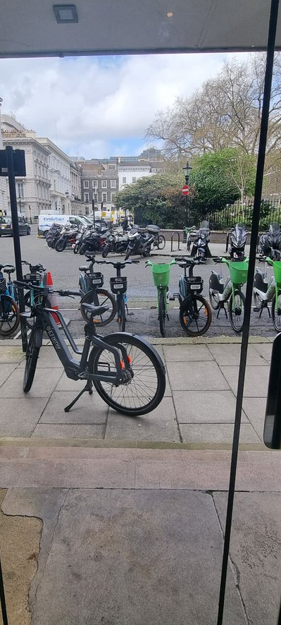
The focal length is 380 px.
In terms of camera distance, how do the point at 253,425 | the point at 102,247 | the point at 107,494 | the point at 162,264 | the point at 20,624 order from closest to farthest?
the point at 20,624 < the point at 107,494 < the point at 253,425 < the point at 162,264 < the point at 102,247

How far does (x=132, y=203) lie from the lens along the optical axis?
12.7 meters

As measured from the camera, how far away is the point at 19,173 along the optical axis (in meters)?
4.00

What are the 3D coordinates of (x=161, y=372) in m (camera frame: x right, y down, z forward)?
(0.14, 0.42, 2.64)

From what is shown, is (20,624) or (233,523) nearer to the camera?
(20,624)

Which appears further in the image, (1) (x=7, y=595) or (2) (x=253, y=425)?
(2) (x=253, y=425)

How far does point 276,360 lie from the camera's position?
0.67 m

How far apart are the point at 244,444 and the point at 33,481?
128cm

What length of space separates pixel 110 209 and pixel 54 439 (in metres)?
15.7

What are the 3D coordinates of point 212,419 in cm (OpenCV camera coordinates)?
(51, 77, 276)

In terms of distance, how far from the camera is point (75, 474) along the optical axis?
187 centimetres

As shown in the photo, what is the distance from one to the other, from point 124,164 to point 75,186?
116 centimetres

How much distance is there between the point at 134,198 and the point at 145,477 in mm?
11161

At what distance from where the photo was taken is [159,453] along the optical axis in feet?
6.98

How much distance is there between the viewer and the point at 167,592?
1263mm

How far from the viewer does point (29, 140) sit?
11.4ft

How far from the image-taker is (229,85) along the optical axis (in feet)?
6.16

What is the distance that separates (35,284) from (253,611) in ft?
9.18

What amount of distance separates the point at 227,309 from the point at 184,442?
390 cm

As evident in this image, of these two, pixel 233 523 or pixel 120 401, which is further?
pixel 120 401

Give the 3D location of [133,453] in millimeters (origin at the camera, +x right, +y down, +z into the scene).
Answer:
(-43, 794, 2128)

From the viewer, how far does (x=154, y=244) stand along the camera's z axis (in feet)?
40.0

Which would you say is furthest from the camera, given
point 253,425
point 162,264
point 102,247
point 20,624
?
point 102,247
